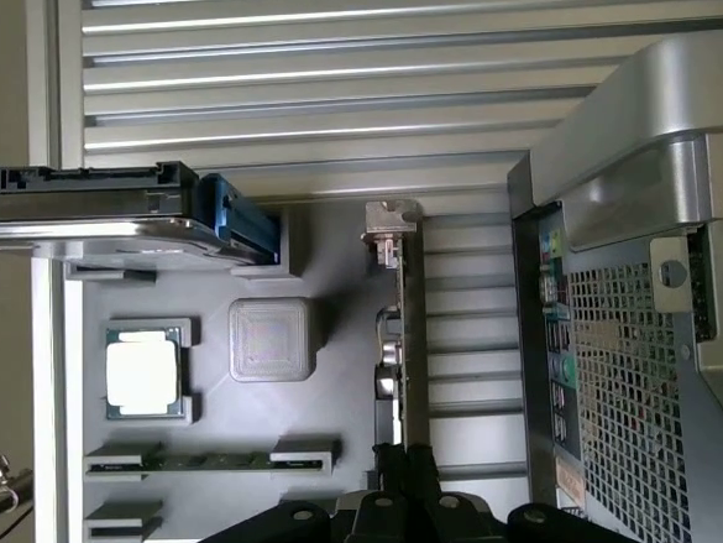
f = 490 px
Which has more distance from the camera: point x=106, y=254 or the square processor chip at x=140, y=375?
square processor chip at x=140, y=375
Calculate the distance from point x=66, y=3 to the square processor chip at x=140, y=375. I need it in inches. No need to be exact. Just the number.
10
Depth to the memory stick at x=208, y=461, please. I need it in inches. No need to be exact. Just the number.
11
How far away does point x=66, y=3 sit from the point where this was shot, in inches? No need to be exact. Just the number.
13
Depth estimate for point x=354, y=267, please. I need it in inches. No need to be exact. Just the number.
12
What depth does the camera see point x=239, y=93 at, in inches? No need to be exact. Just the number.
13
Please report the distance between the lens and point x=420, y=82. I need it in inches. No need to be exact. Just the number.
13
